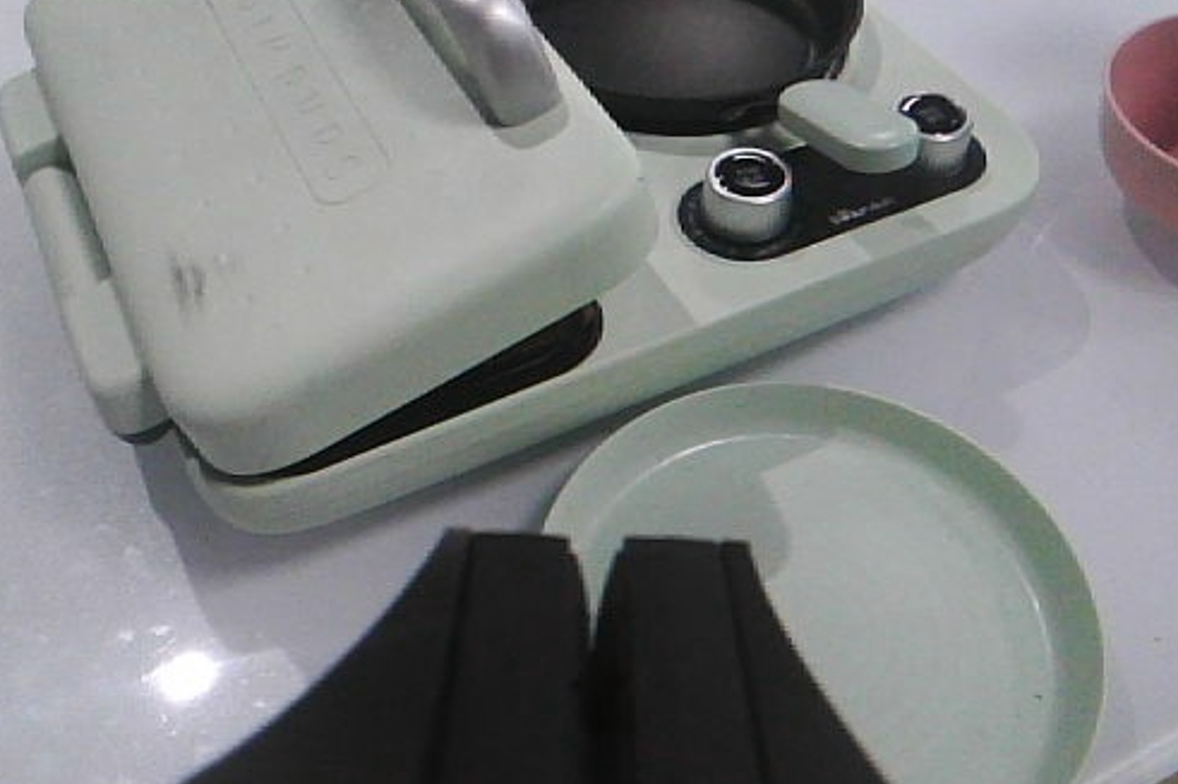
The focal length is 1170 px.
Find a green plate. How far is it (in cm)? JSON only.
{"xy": [924, 581], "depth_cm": 40.6}
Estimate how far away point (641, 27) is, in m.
0.54
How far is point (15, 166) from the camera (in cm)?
43.6
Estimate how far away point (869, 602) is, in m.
0.40
